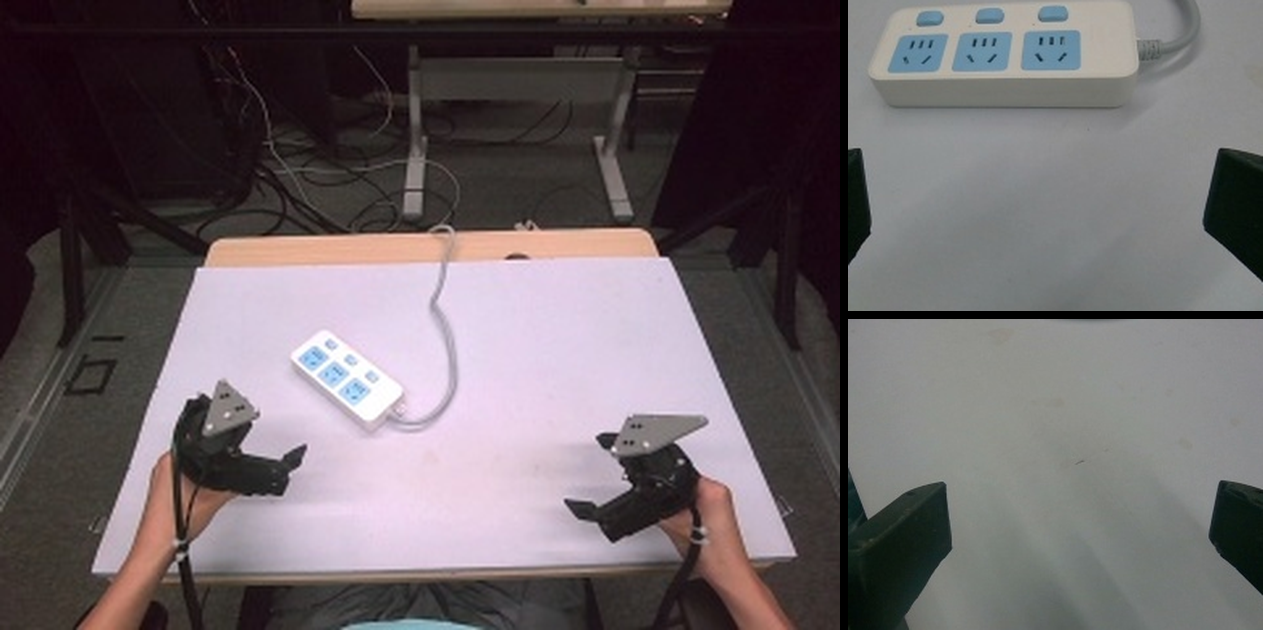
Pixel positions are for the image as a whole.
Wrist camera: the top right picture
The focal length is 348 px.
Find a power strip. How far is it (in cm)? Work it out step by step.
Pixel: (1008, 53)
Edge pixels: (876, 53), (1137, 53)
Span in pixels = 1137 - 876 = 261 px
True span ~ 16.5 cm
Distance = focal length * true span / span in pixels = 348 * 16.5 / 261 = 22.0 cm
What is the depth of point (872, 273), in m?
0.181
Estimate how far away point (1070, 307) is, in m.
0.162
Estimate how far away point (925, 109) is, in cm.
23.5
